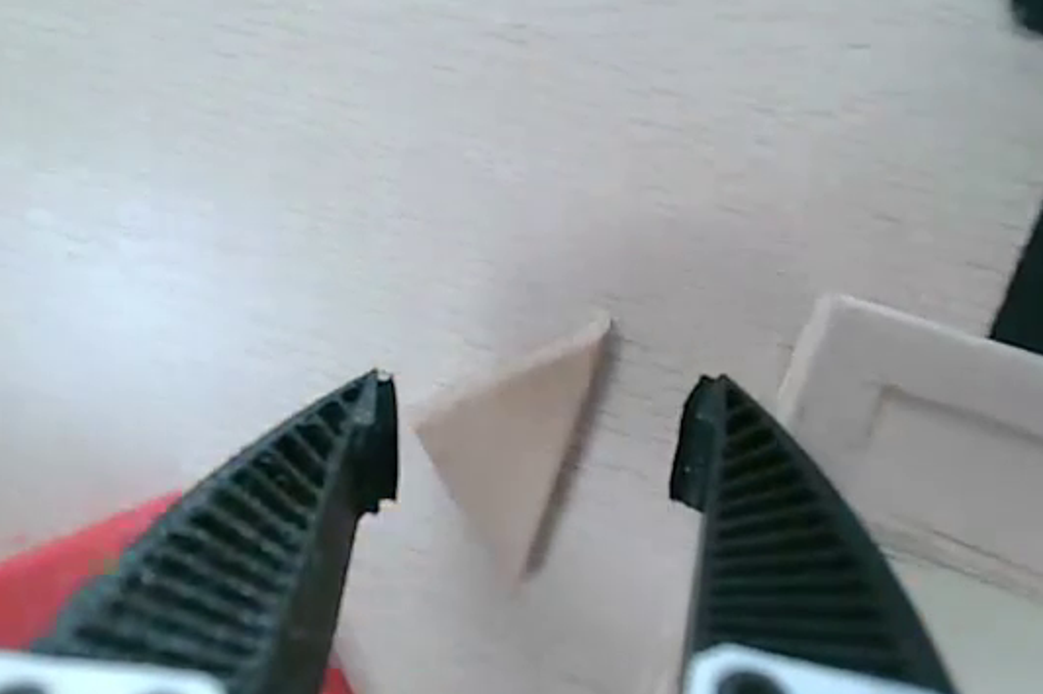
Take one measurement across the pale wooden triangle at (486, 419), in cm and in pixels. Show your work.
Real size ≈ 2.4 cm
Edge pixels: (437, 401), (569, 450)
Size in pixels = sqrt((569 - 437)^2 + (450 - 401)^2) = 141 px
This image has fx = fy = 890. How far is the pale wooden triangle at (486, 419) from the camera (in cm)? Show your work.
Distance from the camera = focal length * real size / size in pixels = 890 * 2.4 / 141 = 15.1 cm
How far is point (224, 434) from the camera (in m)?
0.161
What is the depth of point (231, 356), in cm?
15.8
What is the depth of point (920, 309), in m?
0.134
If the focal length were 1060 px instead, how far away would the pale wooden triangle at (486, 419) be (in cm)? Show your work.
Distance from the camera = focal length * real size / size in pixels = 1060 * 2.4 / 141 = 18.0 cm
